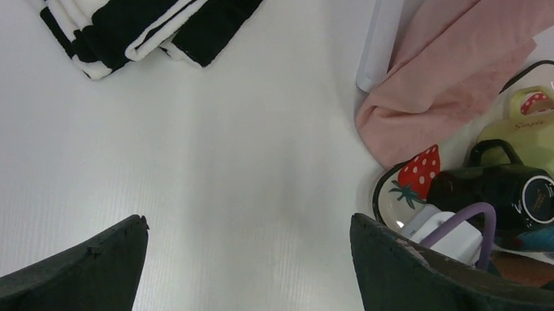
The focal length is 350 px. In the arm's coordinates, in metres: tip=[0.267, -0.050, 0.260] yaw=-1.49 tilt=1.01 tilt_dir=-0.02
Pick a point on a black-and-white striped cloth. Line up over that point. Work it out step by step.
Black-and-white striped cloth: at (113, 19)
Going straight down, the gripper lands at: (213, 219)
Offset right in the image ~ -0.103 m
Offset up in the image ~ 0.194 m
Image right, in the arm's axes = (cos(yaw), sin(yaw)) = (cos(-1.49), sin(-1.49)) = (0.081, -0.997)
Image up, in the arm's axes = (-sin(yaw), cos(yaw)) = (0.997, 0.081)
Move = offset right * image right + offset up * image up = -0.103 * (0.081, -0.997) + 0.194 * (0.997, 0.081) = (0.185, 0.118) m
Goal = tip + move = (0.267, -0.050) + (0.185, 0.118) = (0.452, 0.068) m
Length of the move = sqrt(0.185**2 + 0.118**2) = 0.219 m
Lined up already (within 0.02 m)? 0.219 >= 0.02, so no
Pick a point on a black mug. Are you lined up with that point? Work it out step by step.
Black mug: at (515, 187)
Going straight down, the gripper lands at: (213, 219)
Offset right in the image ~ 0.285 m
Offset up in the image ~ 0.028 m
Image right, in the arm's axes = (cos(yaw), sin(yaw)) = (cos(-1.49), sin(-1.49)) = (0.081, -0.997)
Image up, in the arm's axes = (-sin(yaw), cos(yaw)) = (0.997, 0.081)
Move = offset right * image right + offset up * image up = 0.285 * (0.081, -0.997) + 0.028 * (0.997, 0.081) = (0.051, -0.282) m
Goal = tip + move = (0.267, -0.050) + (0.051, -0.282) = (0.318, -0.332) m
Length of the move = sqrt(0.051**2 + (-0.282)**2) = 0.287 m
Lined up (within 0.02 m)? 0.287 >= 0.02, so no
